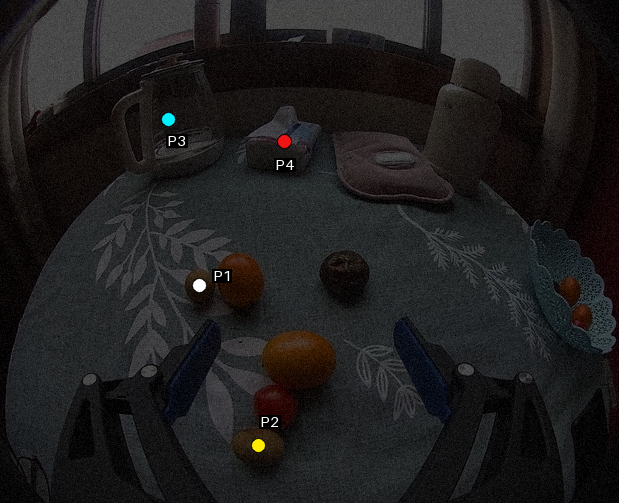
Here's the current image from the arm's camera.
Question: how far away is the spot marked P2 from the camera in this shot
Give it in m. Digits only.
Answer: 0.092

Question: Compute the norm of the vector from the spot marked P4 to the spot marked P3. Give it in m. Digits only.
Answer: 0.200

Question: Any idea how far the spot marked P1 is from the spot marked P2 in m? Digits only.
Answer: 0.123

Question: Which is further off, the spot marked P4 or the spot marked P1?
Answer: spot marked P4

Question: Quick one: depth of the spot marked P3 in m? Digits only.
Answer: 0.287

